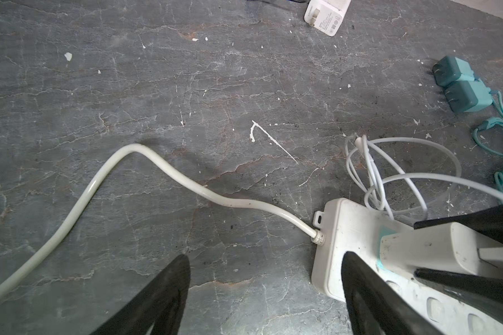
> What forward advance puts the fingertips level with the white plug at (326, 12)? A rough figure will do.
27 cm along the approach axis.
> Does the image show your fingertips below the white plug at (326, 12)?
Yes.
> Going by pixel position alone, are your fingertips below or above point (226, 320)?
In the frame, the fingertips are above point (226, 320).
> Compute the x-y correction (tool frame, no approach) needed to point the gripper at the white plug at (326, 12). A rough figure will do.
Move 9 cm to the right and 14 cm up.
